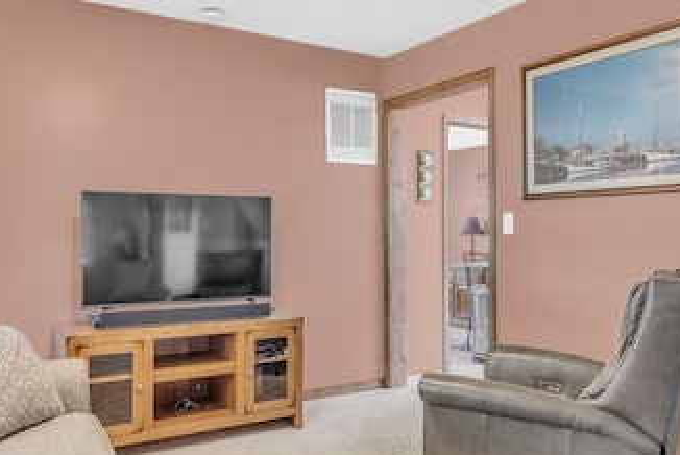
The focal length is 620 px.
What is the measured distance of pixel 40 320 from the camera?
344 centimetres

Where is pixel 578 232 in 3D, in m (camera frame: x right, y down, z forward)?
(1.24, 0.03, 3.19)

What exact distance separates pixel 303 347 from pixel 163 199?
1.22 metres

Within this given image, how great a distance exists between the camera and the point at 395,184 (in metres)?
4.59

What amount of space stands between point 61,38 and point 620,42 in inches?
117

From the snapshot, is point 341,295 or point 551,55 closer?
point 551,55

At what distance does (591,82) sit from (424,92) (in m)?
1.34

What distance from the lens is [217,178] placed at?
396 cm

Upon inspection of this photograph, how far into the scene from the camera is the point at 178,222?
142 inches

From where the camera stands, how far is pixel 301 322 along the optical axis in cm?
368

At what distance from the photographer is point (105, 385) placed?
3208mm

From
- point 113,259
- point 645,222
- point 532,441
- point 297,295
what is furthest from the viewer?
point 297,295

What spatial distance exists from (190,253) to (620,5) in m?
2.63

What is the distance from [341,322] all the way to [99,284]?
1.67m

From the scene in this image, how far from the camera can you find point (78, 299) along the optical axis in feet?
11.6

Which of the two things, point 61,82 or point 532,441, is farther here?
point 61,82

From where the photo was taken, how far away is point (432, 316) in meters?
4.85

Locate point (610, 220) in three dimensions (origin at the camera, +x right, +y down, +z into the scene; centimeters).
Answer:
(134, -4, 304)

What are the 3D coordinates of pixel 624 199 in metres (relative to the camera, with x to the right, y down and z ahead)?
(1.38, -0.14, 2.97)

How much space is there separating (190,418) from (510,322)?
1879 mm

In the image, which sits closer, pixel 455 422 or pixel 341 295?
pixel 455 422

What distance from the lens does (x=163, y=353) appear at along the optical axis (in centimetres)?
362

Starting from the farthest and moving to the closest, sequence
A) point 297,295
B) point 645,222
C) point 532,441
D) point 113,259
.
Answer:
point 297,295 > point 113,259 > point 645,222 > point 532,441
